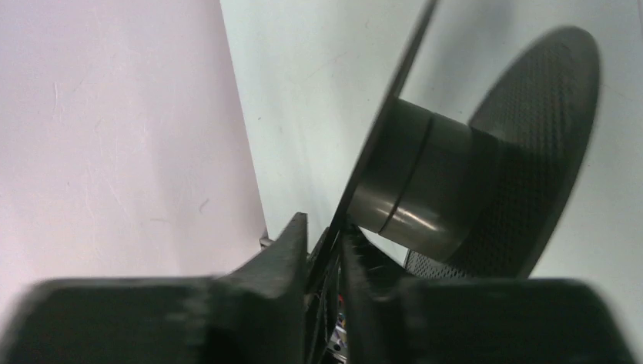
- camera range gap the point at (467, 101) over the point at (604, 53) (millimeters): 87
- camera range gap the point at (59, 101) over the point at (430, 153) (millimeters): 463
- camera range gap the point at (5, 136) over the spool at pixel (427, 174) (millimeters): 422
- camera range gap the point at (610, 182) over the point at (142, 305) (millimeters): 191
